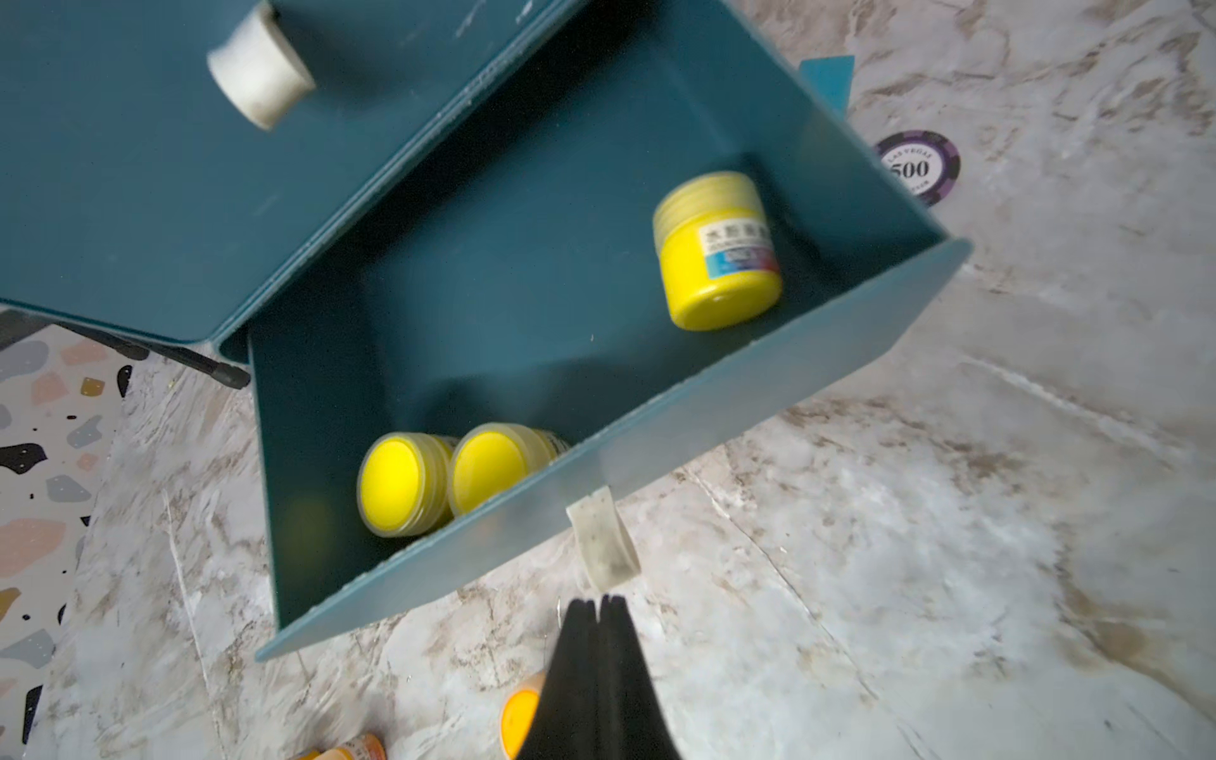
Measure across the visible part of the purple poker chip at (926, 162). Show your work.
Real size ≈ 3.6 cm
Edges: (897, 133), (952, 187)
Size in pixels = √((952 - 897)² + (187 - 133)²) = 77 px
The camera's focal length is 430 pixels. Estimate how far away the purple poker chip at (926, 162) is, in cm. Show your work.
Depth = focal length · real size / size in pixels = 430 · 3.6 / 77 = 20.1 cm
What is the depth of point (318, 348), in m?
0.178
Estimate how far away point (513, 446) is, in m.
0.133
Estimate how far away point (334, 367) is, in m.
0.181
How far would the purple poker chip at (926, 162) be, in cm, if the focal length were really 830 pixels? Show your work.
Depth = focal length · real size / size in pixels = 830 · 3.6 / 77 = 38.8 cm
